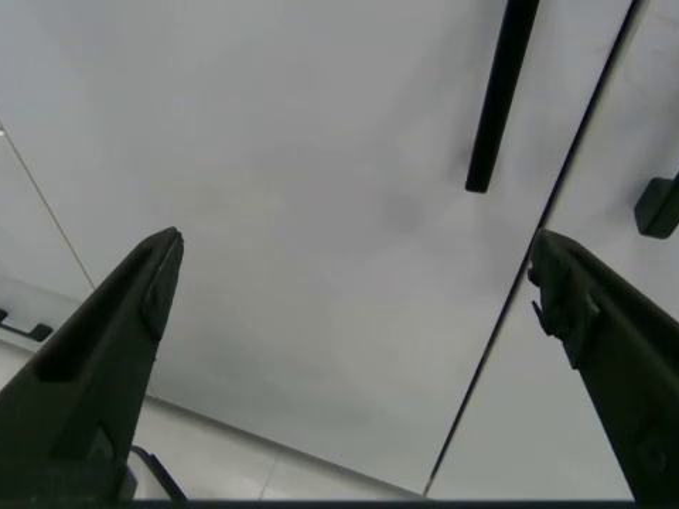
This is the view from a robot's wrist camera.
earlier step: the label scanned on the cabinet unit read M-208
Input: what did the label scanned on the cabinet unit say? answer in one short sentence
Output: the label on the cabinet unit read M-208.
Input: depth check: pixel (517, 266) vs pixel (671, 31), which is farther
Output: My answer is pixel (517, 266).
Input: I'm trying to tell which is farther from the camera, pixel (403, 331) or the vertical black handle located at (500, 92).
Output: Pixel (403, 331) is further.
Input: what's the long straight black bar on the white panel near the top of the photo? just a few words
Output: a cabinet door handle
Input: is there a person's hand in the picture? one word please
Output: no
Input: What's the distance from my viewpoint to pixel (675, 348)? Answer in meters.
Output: Looks like 0.084 metres.
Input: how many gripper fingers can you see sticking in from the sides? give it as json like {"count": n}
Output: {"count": 2}
